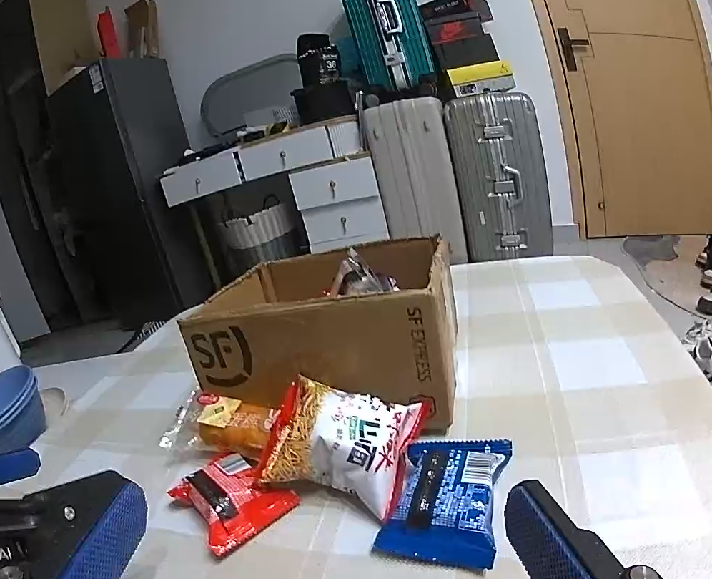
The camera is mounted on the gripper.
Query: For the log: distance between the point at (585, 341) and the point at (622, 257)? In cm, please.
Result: ~169.6 cm
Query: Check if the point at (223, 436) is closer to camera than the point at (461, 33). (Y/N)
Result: Y
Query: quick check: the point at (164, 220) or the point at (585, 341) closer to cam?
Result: The point at (585, 341) is the nearer one.
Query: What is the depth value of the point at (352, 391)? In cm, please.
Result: I'd estimate 29.8 cm.
